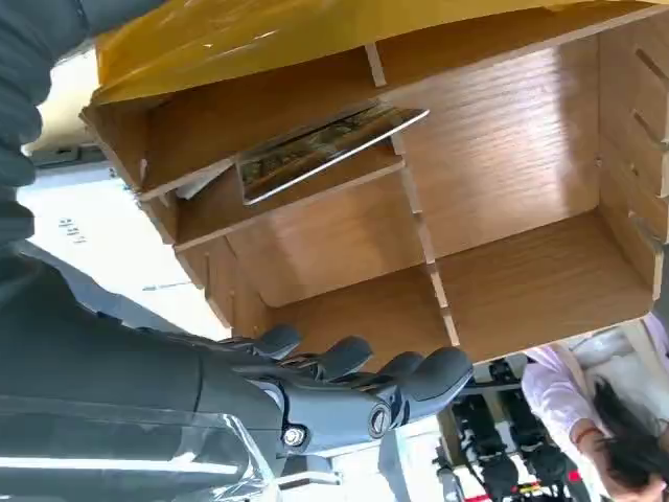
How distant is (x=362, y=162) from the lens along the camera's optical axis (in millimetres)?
176

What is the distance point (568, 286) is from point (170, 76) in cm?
20.8

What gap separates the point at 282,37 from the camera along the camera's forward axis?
0.149 metres

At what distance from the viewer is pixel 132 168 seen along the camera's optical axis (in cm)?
17.9

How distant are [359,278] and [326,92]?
0.127m

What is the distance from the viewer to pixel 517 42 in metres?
0.153

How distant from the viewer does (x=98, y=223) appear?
0.256 metres

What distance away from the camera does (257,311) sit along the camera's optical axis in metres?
0.259

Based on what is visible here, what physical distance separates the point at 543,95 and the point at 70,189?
9.31 inches

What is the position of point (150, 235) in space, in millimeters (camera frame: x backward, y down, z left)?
(-274, -9, 112)

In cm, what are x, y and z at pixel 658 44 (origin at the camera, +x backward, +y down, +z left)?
(-16.1, -7.4, -11.6)

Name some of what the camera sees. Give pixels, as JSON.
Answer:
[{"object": "card", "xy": [330, 146]}]

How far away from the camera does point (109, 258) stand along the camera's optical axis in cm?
28.5

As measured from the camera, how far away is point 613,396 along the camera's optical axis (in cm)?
84.4

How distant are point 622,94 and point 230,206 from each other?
17.4cm

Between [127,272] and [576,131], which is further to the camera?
[127,272]

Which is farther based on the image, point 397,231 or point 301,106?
point 397,231
